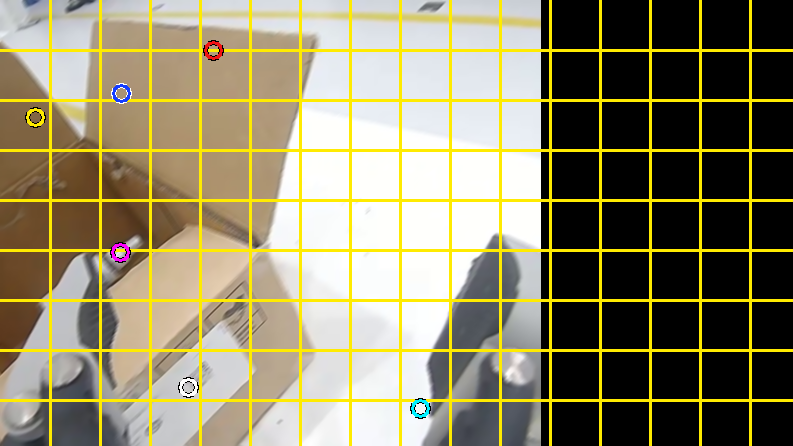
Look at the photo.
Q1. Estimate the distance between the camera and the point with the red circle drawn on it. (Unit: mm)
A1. Approximately 261 millimetres.

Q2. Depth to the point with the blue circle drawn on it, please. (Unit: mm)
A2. Approximately 361 millimetres.

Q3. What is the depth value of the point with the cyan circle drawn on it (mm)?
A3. Approximately 296 millimetres.

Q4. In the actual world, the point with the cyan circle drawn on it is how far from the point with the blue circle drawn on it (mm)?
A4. Approximately 376 millimetres.

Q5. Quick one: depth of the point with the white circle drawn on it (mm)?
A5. Approximately 246 millimetres.

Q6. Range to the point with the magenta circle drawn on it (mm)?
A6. Approximately 464 millimetres.

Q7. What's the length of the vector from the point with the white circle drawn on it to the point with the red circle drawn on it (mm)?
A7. Approximately 222 millimetres.

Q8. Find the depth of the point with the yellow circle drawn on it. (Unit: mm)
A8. Approximately 409 millimetres.

